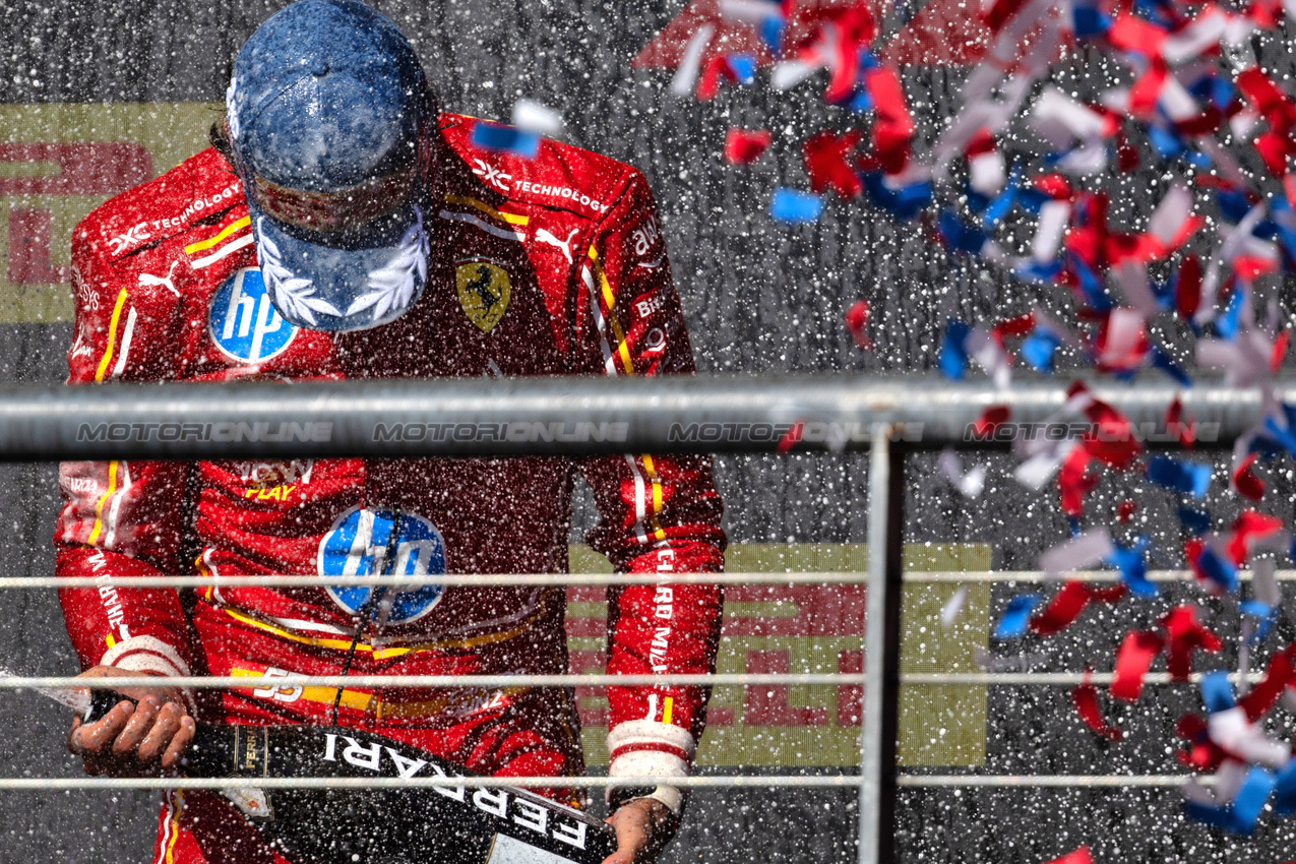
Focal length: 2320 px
What's the depth of the suit sleeve seen at <649, 504> in this frame? Round it. Reply in plain English.
The suit sleeve seen at <649, 504> sits about 2.3 m away.
Camera distance of the suit cuff seen at <149, 661>? Round it. Reply in plain English.
The suit cuff seen at <149, 661> sits about 2.2 m away.
Compared with pixel <314, 626>, is pixel <553, 399> farther from the camera?
No
Guess how far the blue confetti seen at <1239, 805> is from the lens. Round it. Reply in plain English.
Approximately 1.2 m.
Depth-wise, pixel <136, 212> or the red confetti seen at <889, 121>: which comes first? Reply in plain English.
The red confetti seen at <889, 121> is closer to the camera.
Depth reading at pixel <395, 139>? Round it. Reply in plain English.
Looks like 2.2 m.
